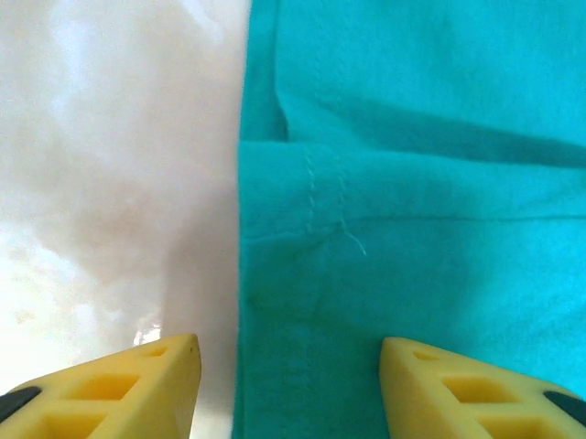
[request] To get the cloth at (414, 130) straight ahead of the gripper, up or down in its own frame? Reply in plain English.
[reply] Go up.
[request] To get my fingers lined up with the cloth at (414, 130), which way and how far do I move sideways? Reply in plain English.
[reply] 3.3 centimetres to the right or so.
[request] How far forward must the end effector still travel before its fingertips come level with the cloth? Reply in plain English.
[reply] The cloth: 2.8 centimetres.
